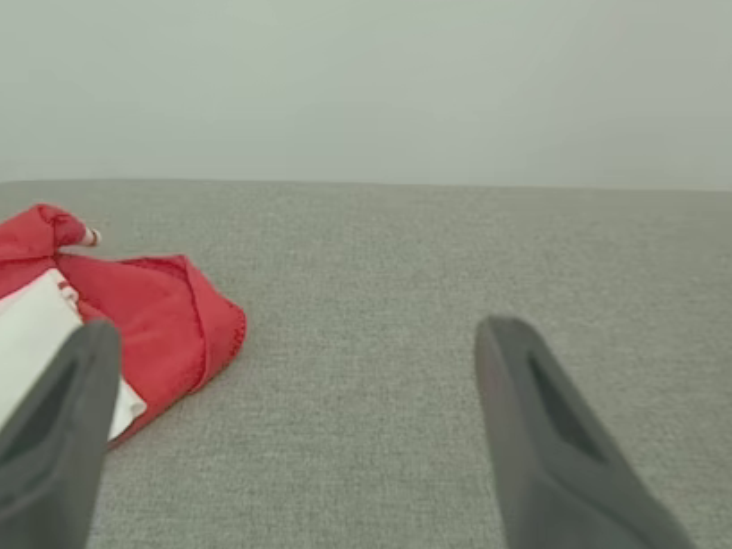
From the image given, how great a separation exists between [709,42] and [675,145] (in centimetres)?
7.6

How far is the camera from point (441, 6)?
61.0cm

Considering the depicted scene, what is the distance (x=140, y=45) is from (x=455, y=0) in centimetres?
22.3

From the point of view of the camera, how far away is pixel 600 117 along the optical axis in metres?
0.649

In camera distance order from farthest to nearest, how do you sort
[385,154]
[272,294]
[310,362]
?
[385,154], [272,294], [310,362]

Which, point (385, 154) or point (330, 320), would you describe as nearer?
point (330, 320)

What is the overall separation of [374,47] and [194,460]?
0.417 metres

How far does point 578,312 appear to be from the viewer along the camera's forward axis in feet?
1.163

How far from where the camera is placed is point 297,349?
1.062 ft

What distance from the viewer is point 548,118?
0.648 meters

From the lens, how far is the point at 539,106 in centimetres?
64.3

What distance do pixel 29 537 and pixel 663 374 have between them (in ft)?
0.915

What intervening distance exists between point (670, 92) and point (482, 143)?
5.35 inches

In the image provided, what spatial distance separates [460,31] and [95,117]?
0.271 m

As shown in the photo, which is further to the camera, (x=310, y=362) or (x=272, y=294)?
(x=272, y=294)

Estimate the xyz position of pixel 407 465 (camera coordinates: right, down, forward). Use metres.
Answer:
(0.013, 0.061, 0.273)

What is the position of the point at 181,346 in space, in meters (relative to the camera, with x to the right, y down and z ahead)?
(-0.065, 0.025, 0.303)

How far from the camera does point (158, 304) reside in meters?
0.329

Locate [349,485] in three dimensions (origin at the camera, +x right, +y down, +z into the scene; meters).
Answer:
(-0.005, 0.065, 0.264)

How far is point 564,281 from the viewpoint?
377 mm

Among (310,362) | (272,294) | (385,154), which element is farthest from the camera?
(385,154)

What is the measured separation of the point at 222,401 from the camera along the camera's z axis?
0.972 feet
